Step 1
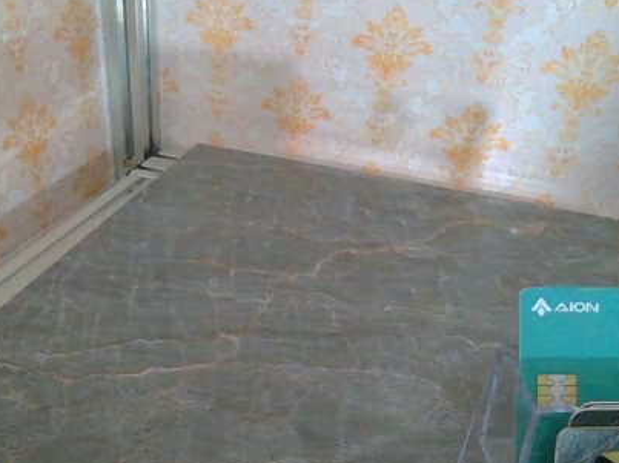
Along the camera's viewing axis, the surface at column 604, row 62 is 17.6 inches out.
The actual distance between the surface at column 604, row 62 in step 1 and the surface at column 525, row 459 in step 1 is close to 14.8 inches.
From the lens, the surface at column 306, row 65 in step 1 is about 19.9 inches away.
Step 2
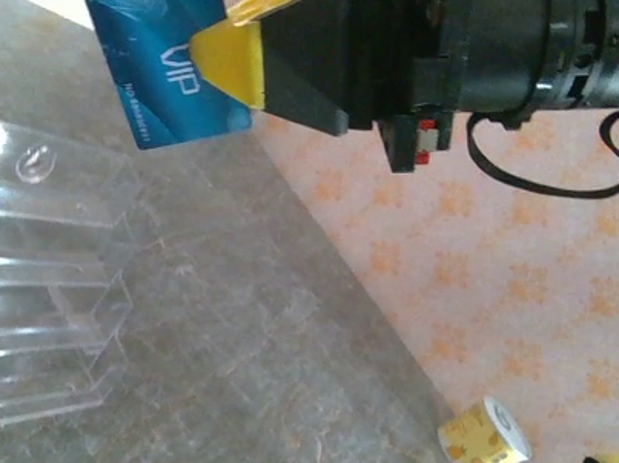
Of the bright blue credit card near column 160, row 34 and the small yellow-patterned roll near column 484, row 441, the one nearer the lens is the bright blue credit card.
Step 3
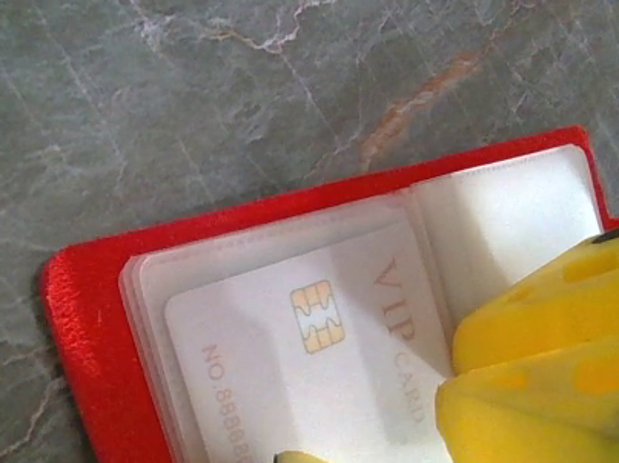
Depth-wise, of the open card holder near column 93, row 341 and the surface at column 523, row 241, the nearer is the open card holder near column 93, row 341.
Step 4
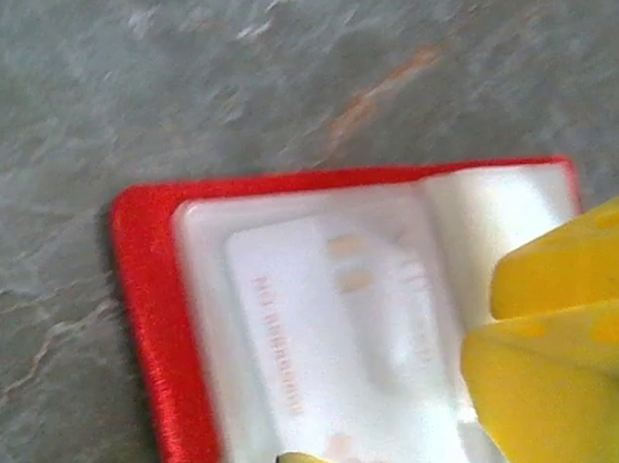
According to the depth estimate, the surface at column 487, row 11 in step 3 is 6.6 inches from the camera.
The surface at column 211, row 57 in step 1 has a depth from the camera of 20.8 inches.
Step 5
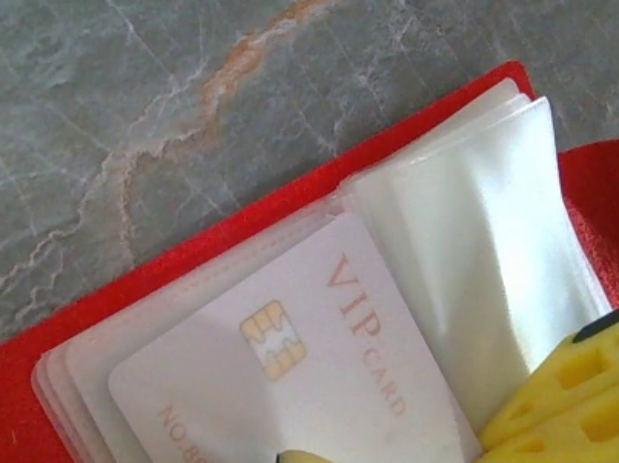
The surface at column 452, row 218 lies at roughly 4.8 inches from the camera.
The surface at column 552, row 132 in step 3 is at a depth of 6.8 inches.
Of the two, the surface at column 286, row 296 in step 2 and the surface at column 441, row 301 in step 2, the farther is the surface at column 441, row 301 in step 2.
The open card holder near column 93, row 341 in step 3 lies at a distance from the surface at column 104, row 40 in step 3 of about 2.0 inches.
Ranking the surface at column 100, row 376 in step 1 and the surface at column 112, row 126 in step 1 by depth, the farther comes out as the surface at column 112, row 126 in step 1.
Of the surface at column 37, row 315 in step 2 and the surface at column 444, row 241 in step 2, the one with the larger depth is the surface at column 444, row 241 in step 2.
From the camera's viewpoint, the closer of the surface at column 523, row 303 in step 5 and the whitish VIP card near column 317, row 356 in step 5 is the whitish VIP card near column 317, row 356 in step 5.
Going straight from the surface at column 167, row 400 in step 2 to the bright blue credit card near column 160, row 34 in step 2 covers 9.0 inches.
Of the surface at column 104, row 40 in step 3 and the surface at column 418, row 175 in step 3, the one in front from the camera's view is the surface at column 104, row 40 in step 3.
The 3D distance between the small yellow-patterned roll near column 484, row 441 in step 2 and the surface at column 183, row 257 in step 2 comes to 14.2 inches.
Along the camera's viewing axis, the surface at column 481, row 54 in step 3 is 6.4 inches out.
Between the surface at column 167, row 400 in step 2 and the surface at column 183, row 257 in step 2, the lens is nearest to the surface at column 167, row 400 in step 2.
